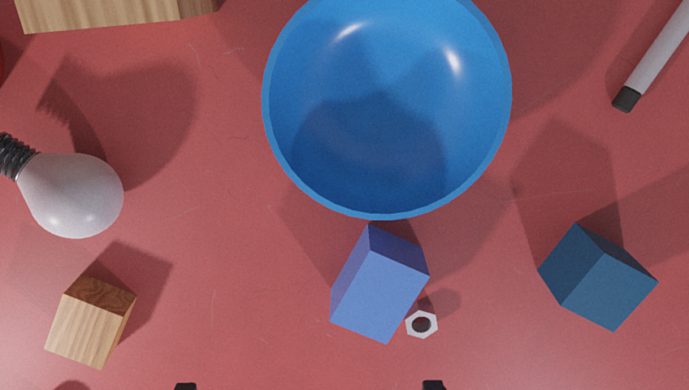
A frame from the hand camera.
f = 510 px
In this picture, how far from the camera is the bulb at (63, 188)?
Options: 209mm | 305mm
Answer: 209mm
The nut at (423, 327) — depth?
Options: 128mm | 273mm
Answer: 273mm
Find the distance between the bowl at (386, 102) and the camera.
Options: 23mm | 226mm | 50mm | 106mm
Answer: 226mm
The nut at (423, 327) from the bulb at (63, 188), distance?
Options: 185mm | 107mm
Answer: 185mm
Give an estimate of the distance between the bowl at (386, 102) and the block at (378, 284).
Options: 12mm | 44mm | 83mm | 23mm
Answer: 83mm
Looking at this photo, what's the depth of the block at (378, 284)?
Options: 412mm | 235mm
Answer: 235mm
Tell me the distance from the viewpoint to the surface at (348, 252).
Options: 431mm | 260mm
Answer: 260mm
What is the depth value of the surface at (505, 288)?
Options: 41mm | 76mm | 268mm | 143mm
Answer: 268mm
